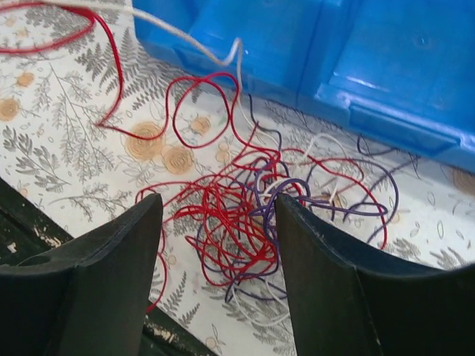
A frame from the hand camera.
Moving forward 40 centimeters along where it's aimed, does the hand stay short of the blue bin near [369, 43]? no
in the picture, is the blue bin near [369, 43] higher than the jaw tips yes
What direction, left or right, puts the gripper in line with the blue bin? right
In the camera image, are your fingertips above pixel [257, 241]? yes
